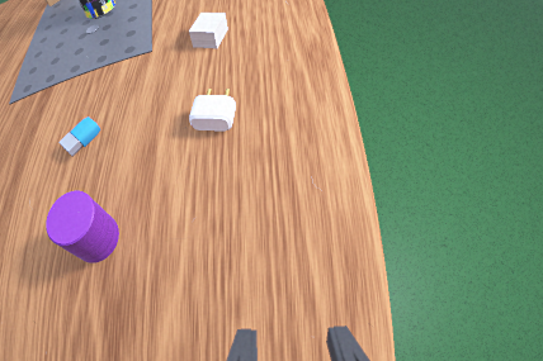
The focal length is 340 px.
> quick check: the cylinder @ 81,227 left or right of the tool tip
left
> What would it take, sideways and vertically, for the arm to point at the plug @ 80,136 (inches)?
left: 7.5, then up: 1.1
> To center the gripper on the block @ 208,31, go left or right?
left
